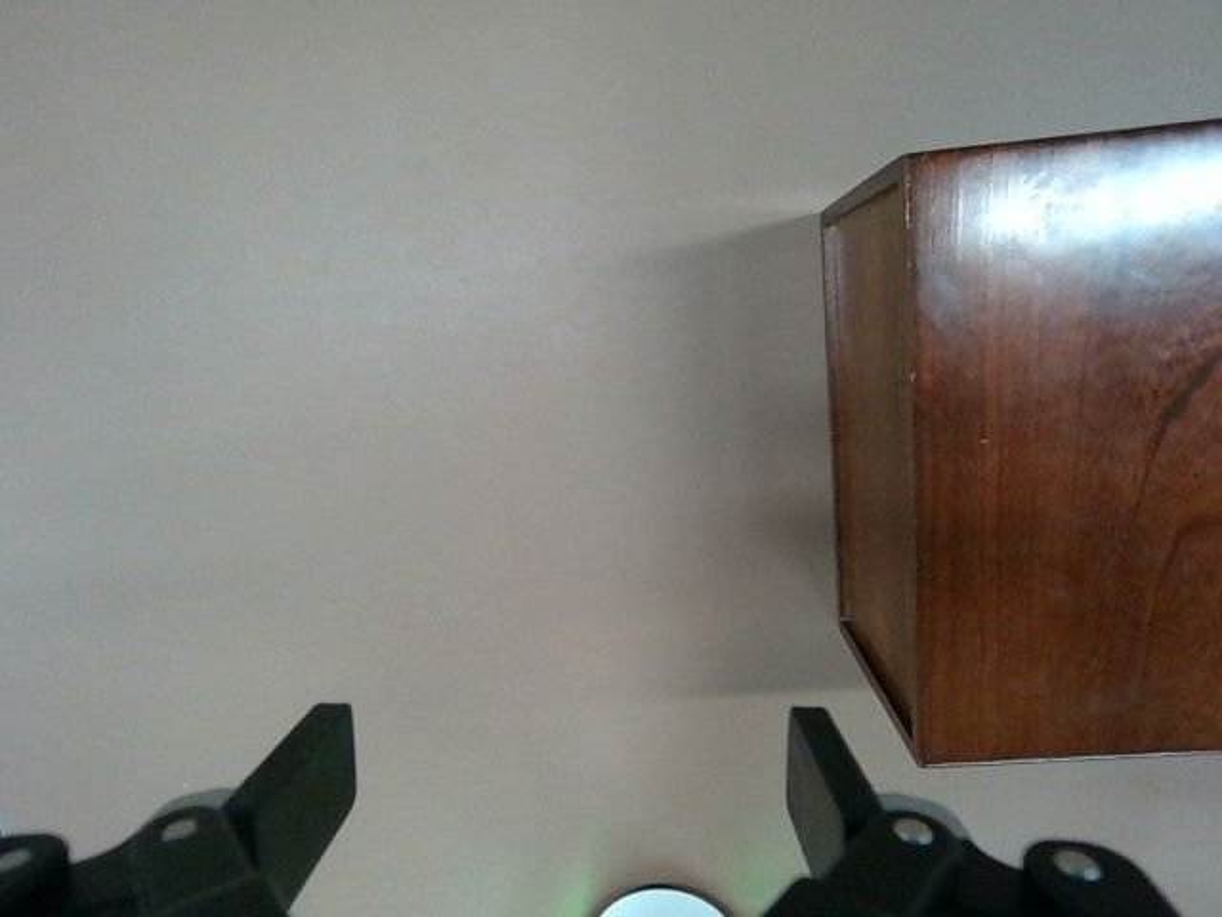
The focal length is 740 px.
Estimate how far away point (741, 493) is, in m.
0.62
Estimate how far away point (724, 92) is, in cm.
56.4
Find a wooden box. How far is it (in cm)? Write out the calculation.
Location: (1024, 291)
Edges: (1020, 144), (1049, 754)
Size in the image = √((1049 - 1020)² + (754 - 144)²) = 611 px
True size ≈ 33.7 cm
Distance = focal length · true size / size in the image = 740 · 33.7 / 611 = 40.8 cm
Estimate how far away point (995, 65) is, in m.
0.55
